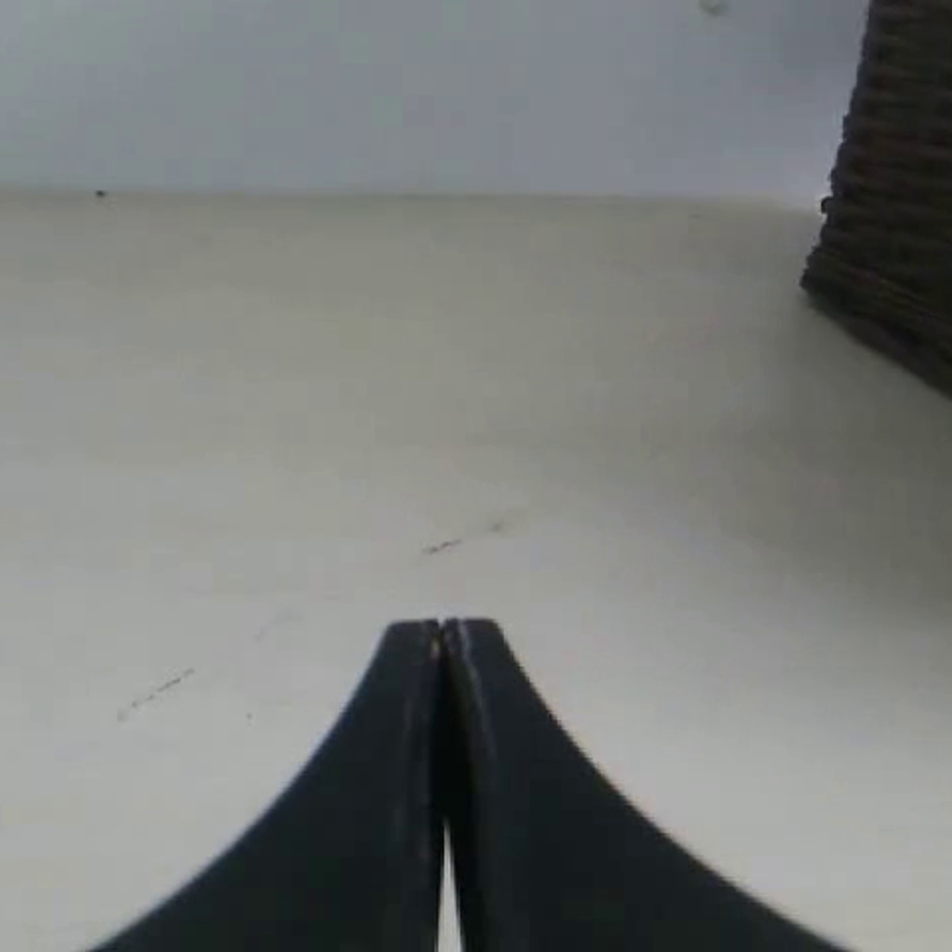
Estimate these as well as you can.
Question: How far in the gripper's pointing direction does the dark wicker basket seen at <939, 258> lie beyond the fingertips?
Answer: approximately 13.9 inches

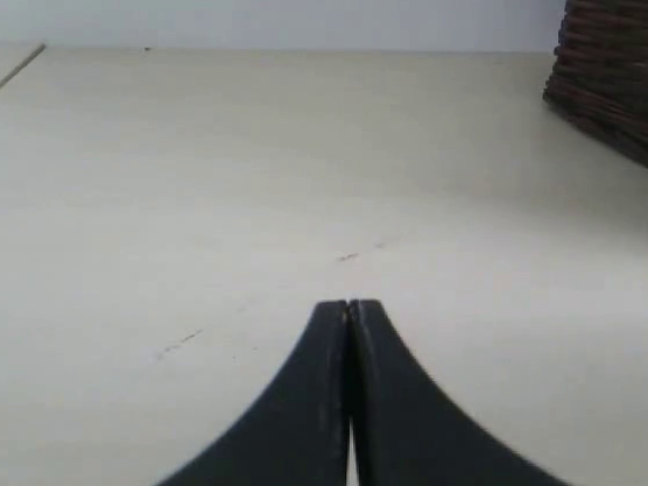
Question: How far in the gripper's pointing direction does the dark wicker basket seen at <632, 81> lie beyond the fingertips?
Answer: approximately 14.2 inches

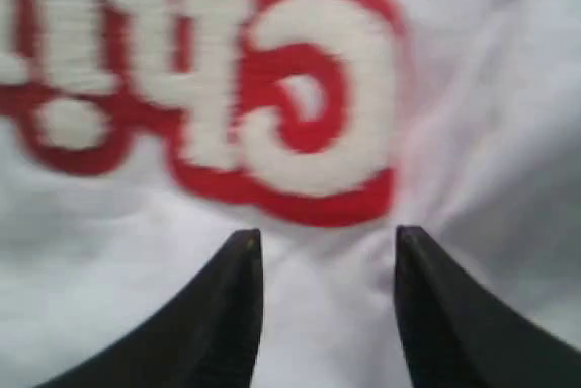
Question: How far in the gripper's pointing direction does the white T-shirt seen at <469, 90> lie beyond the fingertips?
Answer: approximately 2.6 inches

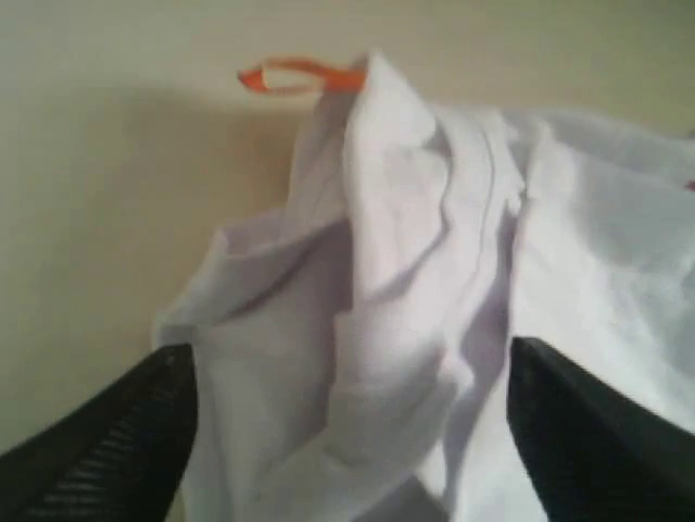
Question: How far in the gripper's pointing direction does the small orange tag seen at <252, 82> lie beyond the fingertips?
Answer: approximately 4.7 inches

